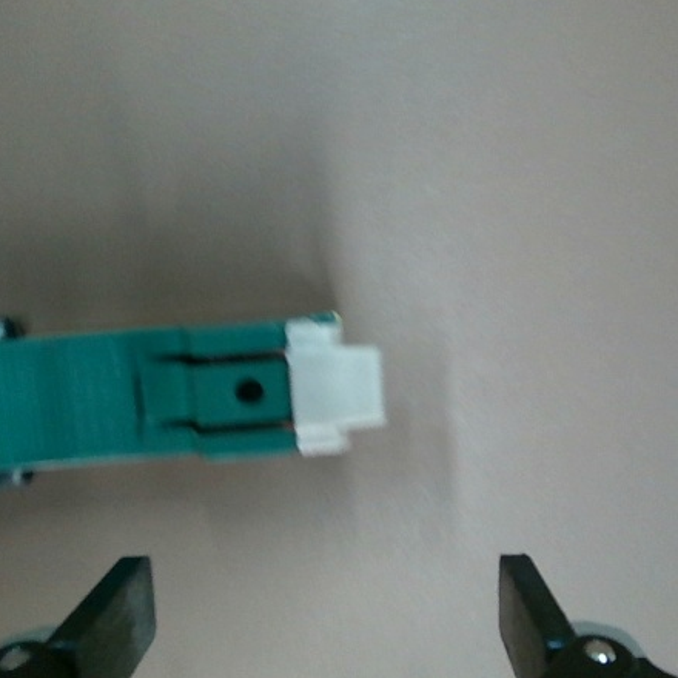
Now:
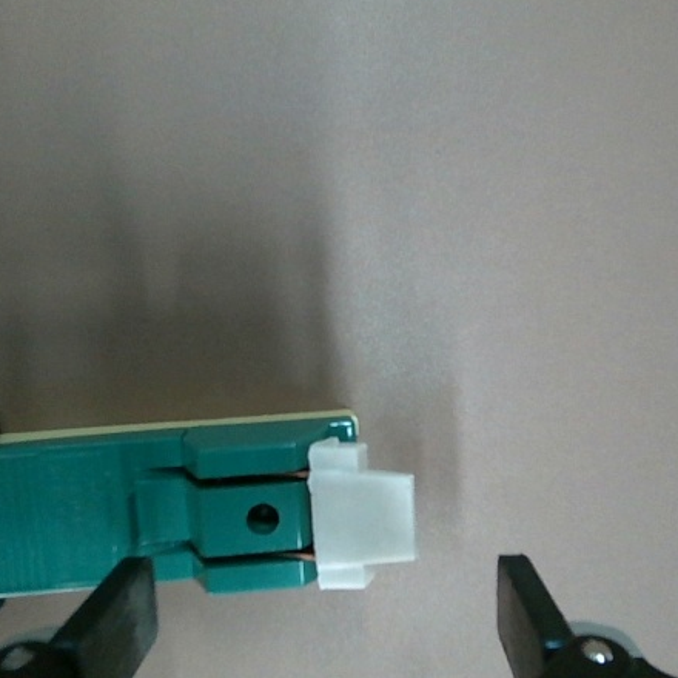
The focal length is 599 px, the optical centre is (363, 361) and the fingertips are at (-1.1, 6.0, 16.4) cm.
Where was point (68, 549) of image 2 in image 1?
[84, 425]
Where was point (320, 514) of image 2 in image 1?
[298, 384]
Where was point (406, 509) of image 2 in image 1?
[373, 377]
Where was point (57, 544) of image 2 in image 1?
[75, 422]
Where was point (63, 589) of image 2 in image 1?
[82, 459]
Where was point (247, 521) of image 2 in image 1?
[235, 394]
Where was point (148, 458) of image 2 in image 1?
[151, 346]
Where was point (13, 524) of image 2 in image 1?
[37, 404]
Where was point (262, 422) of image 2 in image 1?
[252, 321]
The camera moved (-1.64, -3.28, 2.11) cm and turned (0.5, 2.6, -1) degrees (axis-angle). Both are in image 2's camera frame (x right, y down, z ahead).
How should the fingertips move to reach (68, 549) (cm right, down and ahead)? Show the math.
Same point in image 1: (84, 425)
Lens distortion: small
Corrected for the turn = (84, 425) rotated by (-0.5, -2.6, 1) degrees = (49, 427)
Parallax in y = 427 - 549 = -122 px
Pixels from centre = 427 - 361 = 66 px
Depth = (focal length × move down - pixels from centre × move ahead) / parallax = (599 × (-3.28) - 66 × 2.11) / (-122) = (-1964.72 - 139.26) / (-122) = -2103.98 / (-122) = 17.2 cm
Right of the camera ≈ -8.6 cm
Down from the camera ≈ 5.5 cm
From the fingertips = (right, down, depth) - fingertips = (-8.6, 5.5, 17.2) - (-1.1, 6.0, 16.4) = (-7.5, -0.5, 0.8) cm
Would the fingertips close on that exact spot? no
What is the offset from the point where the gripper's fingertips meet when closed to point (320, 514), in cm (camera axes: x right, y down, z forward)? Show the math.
Same point in image 1: (298, 384)
Lens distortion: small
Corrected for the turn = (298, 384) rotated by (-0.5, -2.6, 1) degrees = (270, 388)
Parallax in y = 388 - 514 = -126 px
Pixels from centre = 388 - 361 = 27 px
Depth = (focal length × move down - pixels from centre × move ahead) / parallax = (599 × (-3.28) - 27 × 2.11) / (-126) = (-1964.72 - 56.97) / (-126) = -2021.69 / (-126) = 16.0 cm
Right of the camera = (x - centre x) × depth / focal length = (320 - 363) × 16.0 / 599 = -1.1 cm
Down from the camera = (y - centre y) × depth / focal length = (514 - 361) × 16.0 / 599 = 4.1 cm
From the fingertips = (right, down, depth) - fingertips = (-1.1, 4.1, 16.0) - (-1.1, 6.0, 16.4) = (0.0, -1.9, -0.4) cm
Would the fingertips close on that exact spot? no
